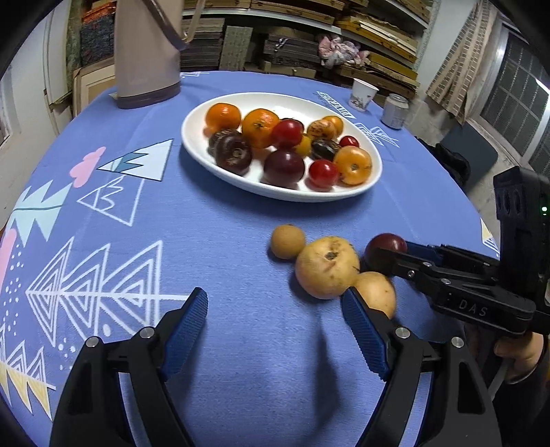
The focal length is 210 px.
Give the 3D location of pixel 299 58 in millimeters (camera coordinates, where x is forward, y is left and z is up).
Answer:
(1024, -156, 1144)

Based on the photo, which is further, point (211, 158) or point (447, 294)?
point (211, 158)

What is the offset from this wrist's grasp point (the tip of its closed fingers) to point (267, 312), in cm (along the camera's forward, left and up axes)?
(1.3, 0.6, -2.1)

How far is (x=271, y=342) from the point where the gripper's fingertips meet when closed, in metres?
0.039

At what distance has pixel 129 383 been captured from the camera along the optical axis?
0.089m

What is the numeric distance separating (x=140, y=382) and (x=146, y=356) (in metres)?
0.013

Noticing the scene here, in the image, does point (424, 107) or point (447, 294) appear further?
point (424, 107)

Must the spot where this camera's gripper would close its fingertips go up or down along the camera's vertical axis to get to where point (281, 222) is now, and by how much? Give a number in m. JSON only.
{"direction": "up", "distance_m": 0.046}

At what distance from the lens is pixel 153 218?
0.556ft

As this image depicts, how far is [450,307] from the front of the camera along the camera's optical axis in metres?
0.089

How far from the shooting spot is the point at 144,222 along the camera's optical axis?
0.165 meters

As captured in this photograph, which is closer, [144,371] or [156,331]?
[144,371]

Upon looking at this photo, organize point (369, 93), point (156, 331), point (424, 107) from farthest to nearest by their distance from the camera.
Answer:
point (424, 107) > point (369, 93) > point (156, 331)

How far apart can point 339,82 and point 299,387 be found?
1.581m

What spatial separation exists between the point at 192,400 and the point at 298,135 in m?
0.234

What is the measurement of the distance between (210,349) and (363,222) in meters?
0.191

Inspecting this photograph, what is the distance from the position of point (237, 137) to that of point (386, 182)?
0.728 feet

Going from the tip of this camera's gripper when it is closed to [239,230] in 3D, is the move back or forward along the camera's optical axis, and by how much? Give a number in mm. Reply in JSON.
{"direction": "forward", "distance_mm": 51}

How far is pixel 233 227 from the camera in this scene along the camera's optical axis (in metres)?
0.181

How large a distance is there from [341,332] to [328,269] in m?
0.054

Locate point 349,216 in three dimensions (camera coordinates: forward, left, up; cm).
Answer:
(21.8, -8.0, 2.0)

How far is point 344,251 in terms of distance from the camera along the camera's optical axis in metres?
0.141

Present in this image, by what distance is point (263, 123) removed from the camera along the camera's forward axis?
19.6cm

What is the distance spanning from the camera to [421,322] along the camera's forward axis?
15.6 centimetres

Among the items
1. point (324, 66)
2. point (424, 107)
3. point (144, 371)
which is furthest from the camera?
point (424, 107)

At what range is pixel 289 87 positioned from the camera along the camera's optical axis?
47.4 centimetres

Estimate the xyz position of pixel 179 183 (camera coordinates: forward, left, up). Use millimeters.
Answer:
(200, 100, 52)
